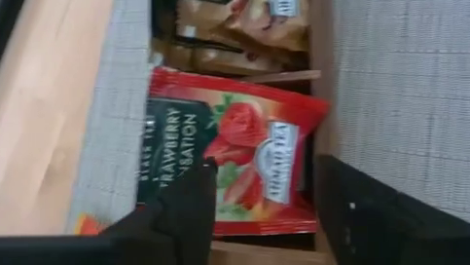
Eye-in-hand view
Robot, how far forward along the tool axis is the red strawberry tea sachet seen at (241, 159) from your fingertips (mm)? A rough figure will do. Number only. 14
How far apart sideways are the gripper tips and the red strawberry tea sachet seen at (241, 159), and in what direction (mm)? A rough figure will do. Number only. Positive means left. +7
